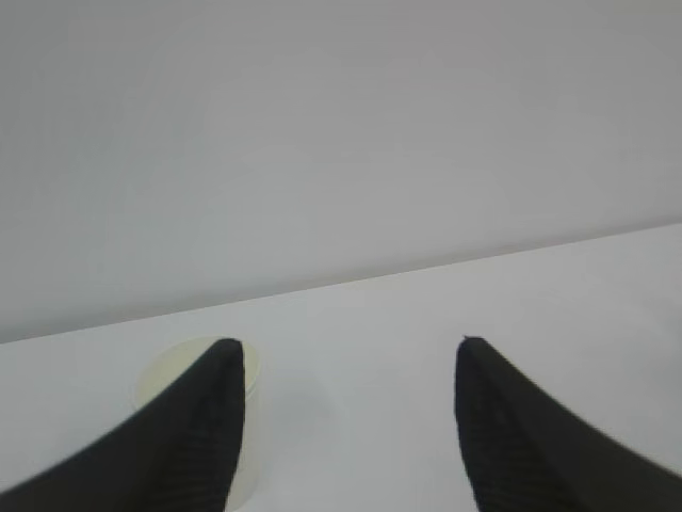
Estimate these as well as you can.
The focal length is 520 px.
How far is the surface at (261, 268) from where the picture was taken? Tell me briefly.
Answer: 0.545 metres.
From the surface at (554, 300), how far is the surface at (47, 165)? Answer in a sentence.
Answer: That's roughly 0.475 metres.
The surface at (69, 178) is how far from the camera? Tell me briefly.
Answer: Maybe 0.445 metres.
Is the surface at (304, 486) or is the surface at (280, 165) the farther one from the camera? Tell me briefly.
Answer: the surface at (280, 165)
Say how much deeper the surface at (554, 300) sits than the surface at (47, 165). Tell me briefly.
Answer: Looks like 0.083 metres.
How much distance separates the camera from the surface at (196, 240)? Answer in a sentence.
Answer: I'd estimate 0.509 metres.
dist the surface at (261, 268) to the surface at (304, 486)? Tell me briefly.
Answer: Roughly 0.257 metres in a straight line.
